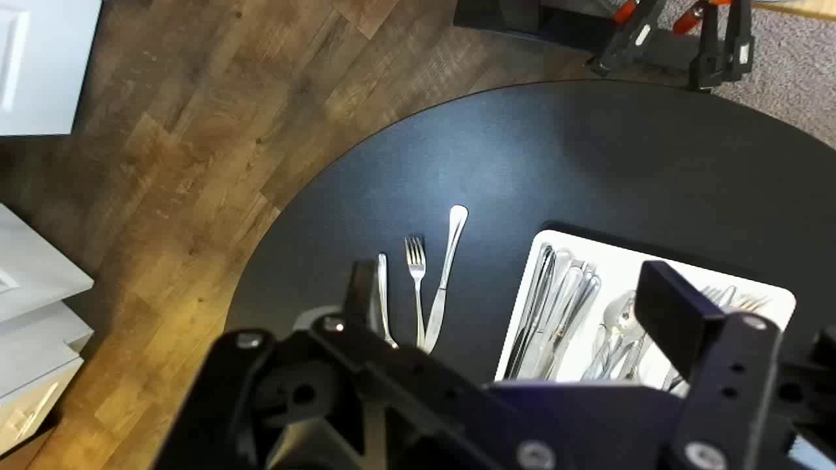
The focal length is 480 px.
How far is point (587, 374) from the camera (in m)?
0.617
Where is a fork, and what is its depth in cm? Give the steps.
Location: (416, 260)
Endpoints: (413, 236), (425, 337)
Size in pixels = sqrt((425 - 413)**2 + (337 - 236)**2) = 102 px
Physical size ~ 14.5 cm
Distance = focal length * physical size / size in pixels = 480 * 14.5 / 102 = 68.2 cm
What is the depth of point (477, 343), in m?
0.664
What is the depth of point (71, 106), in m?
1.752
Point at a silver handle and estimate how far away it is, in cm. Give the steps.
Location: (457, 211)
Endpoints: (446, 287), (460, 205)
Size in pixels = sqrt((460 - 446)**2 + (287 - 205)**2) = 83 px
Physical size ~ 11.5 cm
Distance = focal length * physical size / size in pixels = 480 * 11.5 / 83 = 66.5 cm
